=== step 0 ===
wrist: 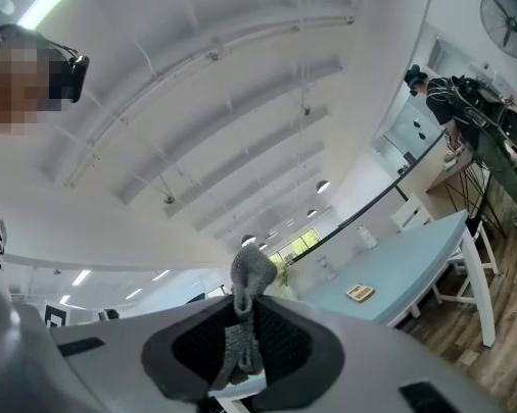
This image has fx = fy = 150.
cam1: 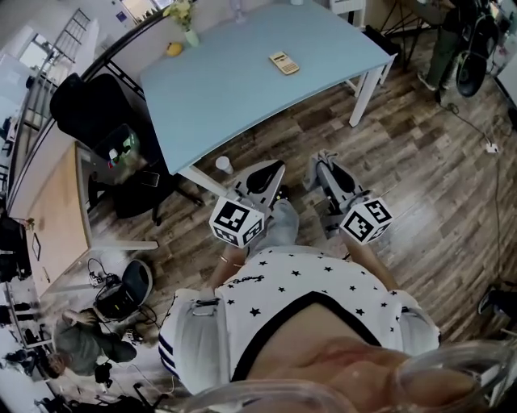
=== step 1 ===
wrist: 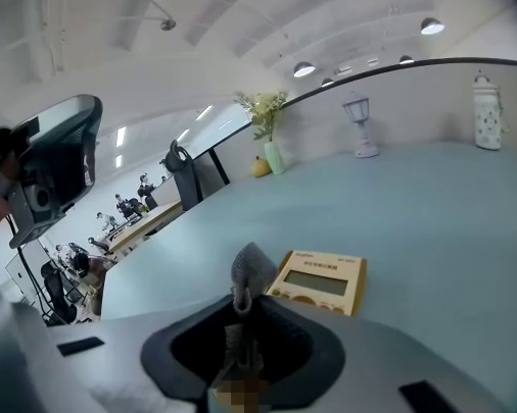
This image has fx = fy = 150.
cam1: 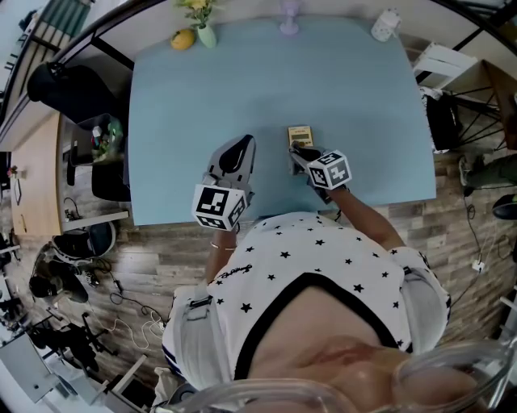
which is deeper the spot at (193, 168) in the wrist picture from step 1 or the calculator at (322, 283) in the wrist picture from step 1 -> the spot at (193, 168) in the wrist picture from step 1
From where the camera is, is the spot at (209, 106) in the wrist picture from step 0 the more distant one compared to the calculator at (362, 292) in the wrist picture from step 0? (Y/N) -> Y
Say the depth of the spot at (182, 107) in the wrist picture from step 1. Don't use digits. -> two hundred forty centimetres
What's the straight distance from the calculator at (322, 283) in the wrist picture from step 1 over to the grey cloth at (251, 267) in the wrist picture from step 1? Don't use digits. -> six centimetres
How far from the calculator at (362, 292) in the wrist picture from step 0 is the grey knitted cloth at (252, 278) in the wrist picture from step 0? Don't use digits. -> sixty-one centimetres
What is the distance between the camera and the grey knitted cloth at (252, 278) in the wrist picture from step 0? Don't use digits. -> ten centimetres
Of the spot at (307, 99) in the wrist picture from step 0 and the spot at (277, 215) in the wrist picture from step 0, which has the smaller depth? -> the spot at (307, 99) in the wrist picture from step 0
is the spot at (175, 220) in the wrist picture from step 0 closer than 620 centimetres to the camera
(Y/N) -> Y
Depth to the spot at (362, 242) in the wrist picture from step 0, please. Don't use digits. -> one hundred eight centimetres
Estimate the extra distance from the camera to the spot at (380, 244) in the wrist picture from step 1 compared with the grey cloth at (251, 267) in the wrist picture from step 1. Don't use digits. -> four centimetres
